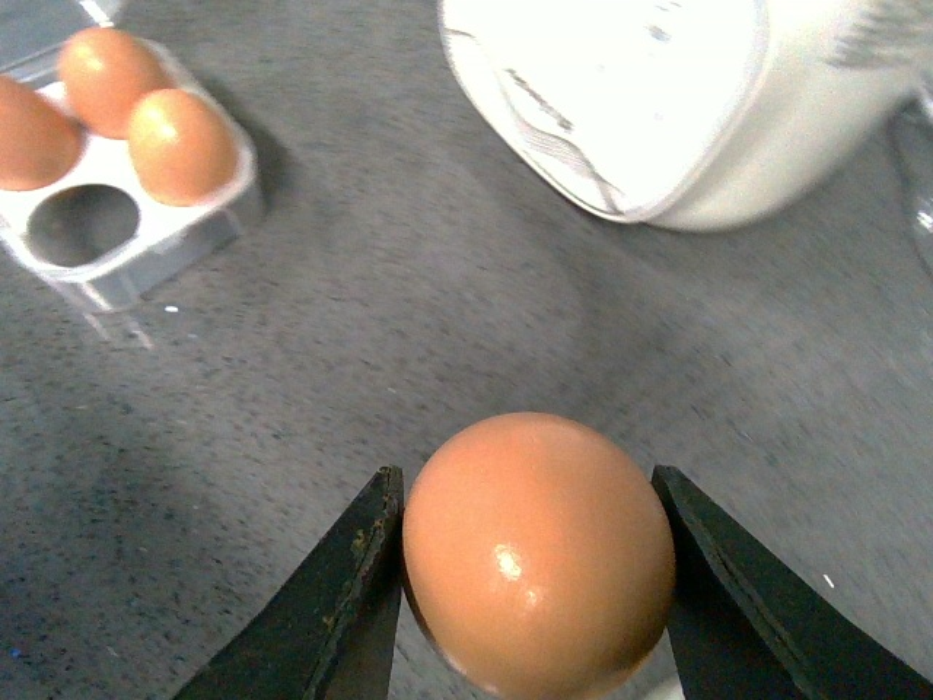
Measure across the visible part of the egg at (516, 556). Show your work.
Real size ~ 3.8 cm
Endpoints: (404, 556), (674, 556)
Apparent size = 674 - 404 = 270 px
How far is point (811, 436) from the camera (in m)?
0.267
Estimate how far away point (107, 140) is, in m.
0.246
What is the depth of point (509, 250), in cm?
29.0
